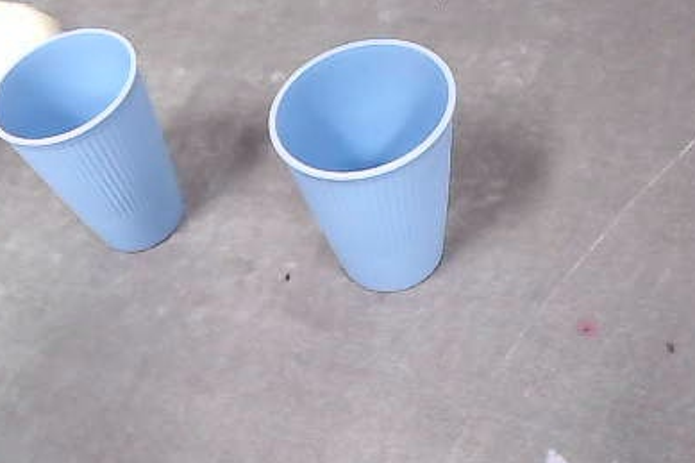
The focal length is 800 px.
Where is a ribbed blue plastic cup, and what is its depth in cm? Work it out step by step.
Position in the image: (363, 117)
Edges: (362, 42), (362, 285)
Apparent span = 285 − 42 = 243 px
Physical span ≈ 11.9 cm
Depth = focal length × physical span / apparent span = 800 × 11.9 / 243 = 39.2 cm
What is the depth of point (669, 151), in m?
0.424
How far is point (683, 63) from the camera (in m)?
0.451
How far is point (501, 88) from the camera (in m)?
0.477
